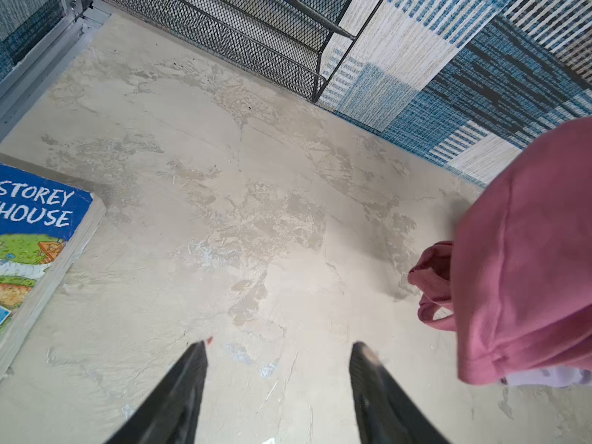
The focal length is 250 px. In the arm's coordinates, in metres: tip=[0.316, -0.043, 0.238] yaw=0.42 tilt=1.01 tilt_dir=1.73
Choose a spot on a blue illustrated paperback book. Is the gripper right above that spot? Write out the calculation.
Blue illustrated paperback book: at (5, 245)
Spot straight below the gripper: (199, 358)
Error right in the picture ~ -0.189 m
Error up in the picture ~ 0.087 m
Picture right, in the arm's axes = (cos(yaw), sin(yaw)) = (cos(0.42), sin(0.42)) = (0.913, 0.408)
Picture up, in the arm's axes = (-sin(yaw), cos(yaw)) = (-0.408, 0.913)
Move = error right * picture right + error up * picture up = -0.189 * (0.913, 0.408) + 0.087 * (-0.408, 0.913) = (-0.208, 0.002) m
New position = tip + move = (0.316, -0.043) + (-0.208, 0.002) = (0.108, -0.041) m
Distance to move = sqrt((-0.208)**2 + 0.002**2) = 0.208 m
Lined up (within 0.02 m)? 0.208 >= 0.02, so no
